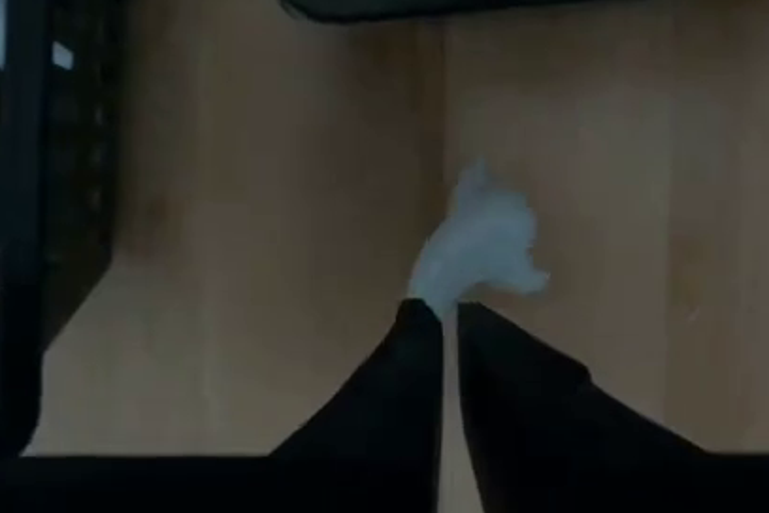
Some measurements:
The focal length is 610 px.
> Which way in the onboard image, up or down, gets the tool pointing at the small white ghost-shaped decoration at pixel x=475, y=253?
Up.
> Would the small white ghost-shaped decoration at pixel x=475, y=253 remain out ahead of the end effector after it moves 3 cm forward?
No.
